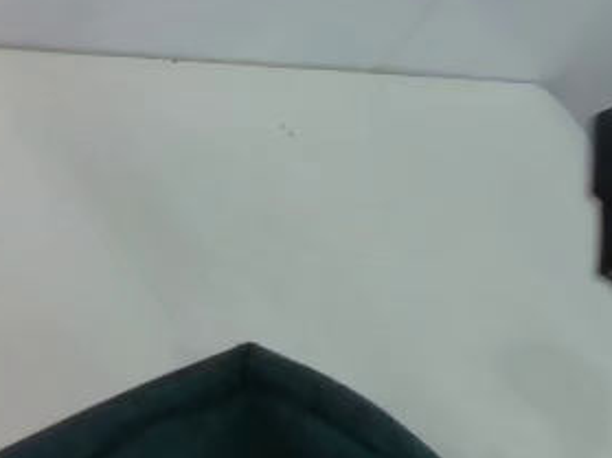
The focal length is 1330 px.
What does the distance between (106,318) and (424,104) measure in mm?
349

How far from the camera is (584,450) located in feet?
2.104

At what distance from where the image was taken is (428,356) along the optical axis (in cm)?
61.0

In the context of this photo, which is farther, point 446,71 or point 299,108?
point 446,71

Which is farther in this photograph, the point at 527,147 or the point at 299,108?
the point at 527,147

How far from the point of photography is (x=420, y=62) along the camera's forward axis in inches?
31.05

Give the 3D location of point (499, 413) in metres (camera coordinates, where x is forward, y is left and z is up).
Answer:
(0.615, -0.090, -0.086)

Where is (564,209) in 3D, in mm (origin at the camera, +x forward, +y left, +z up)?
(820, -159, 12)

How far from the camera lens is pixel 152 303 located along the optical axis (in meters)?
0.508

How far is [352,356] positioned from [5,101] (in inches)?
6.93

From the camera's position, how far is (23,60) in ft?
1.829

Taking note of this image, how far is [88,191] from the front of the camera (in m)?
0.528

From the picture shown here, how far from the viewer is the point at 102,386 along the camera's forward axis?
1.514 feet

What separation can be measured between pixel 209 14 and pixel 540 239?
0.257m

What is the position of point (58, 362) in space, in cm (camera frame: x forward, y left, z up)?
(45.4, 8.4, -4.6)

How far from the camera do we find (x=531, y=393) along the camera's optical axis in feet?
2.123

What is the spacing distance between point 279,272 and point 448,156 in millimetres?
216

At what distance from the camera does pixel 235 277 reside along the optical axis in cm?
55.3

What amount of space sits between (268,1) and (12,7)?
0.143m

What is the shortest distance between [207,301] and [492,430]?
0.511 ft
